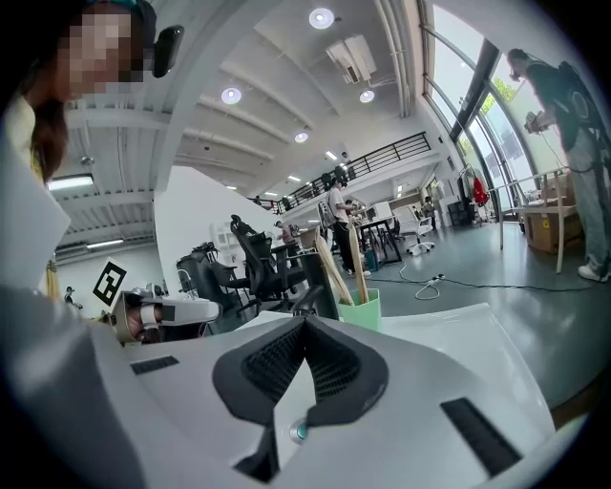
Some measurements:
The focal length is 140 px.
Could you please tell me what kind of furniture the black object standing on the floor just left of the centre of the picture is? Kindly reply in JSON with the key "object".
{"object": "office chair"}
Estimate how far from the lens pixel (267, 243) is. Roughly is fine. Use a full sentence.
As far as I can tell, pixel (267, 243) is 7 ft from the camera.
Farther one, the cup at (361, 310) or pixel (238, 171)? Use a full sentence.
Between the cup at (361, 310) and pixel (238, 171), the object deeper in the scene is pixel (238, 171).
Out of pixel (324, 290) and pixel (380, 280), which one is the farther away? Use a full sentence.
Of the two, pixel (324, 290) and pixel (380, 280), the farther is pixel (380, 280).
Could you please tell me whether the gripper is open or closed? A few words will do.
It looks closed, fingertips together.
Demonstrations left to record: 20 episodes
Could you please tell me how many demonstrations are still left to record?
20 episodes
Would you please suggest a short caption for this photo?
Gripper's view of a busy workspace
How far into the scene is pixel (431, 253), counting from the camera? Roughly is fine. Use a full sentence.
Pixel (431, 253) has a depth from the camera of 6 ft.
